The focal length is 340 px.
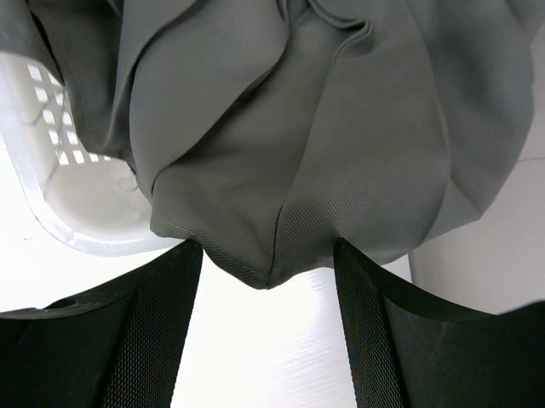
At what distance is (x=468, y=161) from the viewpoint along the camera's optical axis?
0.167 m

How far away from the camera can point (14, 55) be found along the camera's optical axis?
14.4cm

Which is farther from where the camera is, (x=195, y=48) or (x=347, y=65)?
(x=347, y=65)

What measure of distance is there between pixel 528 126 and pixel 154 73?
197 mm

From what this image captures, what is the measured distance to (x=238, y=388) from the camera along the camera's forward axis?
30.3 cm

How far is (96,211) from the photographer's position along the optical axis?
0.167 meters

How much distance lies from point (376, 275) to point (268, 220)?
0.179 ft

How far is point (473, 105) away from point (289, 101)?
104 millimetres

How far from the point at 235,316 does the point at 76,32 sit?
23.4 cm

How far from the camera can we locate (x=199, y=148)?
176 millimetres

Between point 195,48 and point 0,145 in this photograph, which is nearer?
point 195,48

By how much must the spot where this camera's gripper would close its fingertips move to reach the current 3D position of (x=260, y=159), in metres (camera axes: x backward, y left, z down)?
(-0.027, 0.005, -0.041)

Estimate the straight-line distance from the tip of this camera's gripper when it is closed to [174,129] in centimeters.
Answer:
7.5

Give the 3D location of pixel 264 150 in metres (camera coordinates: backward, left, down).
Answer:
(-0.186, 0.009, -0.029)

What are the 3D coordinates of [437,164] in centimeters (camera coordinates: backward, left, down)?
(-14.7, -7.0, -1.6)

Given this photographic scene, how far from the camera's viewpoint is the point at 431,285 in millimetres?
340

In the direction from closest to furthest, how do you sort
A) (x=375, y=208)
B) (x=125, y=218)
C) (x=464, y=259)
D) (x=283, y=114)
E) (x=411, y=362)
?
(x=411, y=362) < (x=375, y=208) < (x=125, y=218) < (x=283, y=114) < (x=464, y=259)

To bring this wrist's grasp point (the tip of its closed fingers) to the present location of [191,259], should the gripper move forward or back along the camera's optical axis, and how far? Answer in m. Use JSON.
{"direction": "back", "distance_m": 0.020}

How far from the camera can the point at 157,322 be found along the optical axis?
9.5 cm

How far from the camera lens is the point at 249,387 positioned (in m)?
0.305

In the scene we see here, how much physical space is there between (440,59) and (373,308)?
17.1cm

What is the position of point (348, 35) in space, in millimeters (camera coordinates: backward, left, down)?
(-213, -44, -107)

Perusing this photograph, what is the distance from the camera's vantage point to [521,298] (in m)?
0.249

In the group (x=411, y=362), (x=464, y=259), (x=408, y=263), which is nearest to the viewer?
(x=411, y=362)

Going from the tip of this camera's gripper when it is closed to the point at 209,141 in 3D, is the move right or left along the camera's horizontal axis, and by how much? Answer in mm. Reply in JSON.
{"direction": "left", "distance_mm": 32}

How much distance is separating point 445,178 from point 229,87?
0.118 metres

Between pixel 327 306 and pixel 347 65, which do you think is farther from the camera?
pixel 327 306
